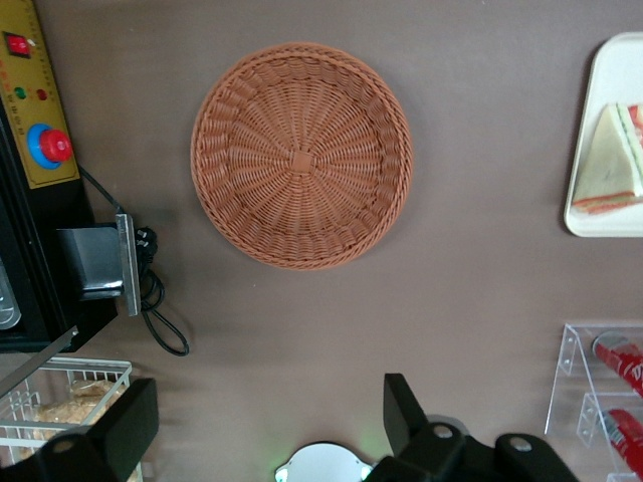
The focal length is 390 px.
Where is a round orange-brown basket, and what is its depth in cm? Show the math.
Pixel: (302, 151)
Edges: (301, 43), (301, 269)
Size in the image = 269 - 43 = 226 px
Real size ≈ 29.0 cm
Depth = focal length * real size / size in the image = 390 * 29.0 / 226 = 50.0 cm
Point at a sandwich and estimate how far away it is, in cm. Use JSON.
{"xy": [610, 173], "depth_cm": 49.2}
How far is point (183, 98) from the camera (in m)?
0.542
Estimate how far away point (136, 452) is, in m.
0.131
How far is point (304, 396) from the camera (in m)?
0.691
